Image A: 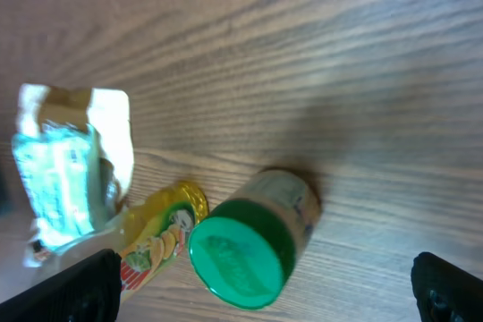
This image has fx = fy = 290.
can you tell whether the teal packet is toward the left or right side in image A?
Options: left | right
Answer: left
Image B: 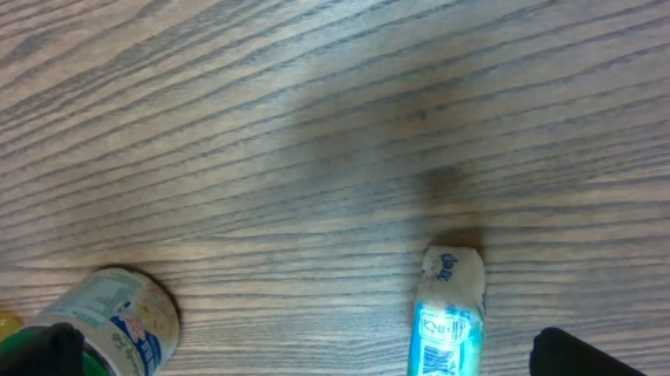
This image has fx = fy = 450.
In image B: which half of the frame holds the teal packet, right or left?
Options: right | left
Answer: right
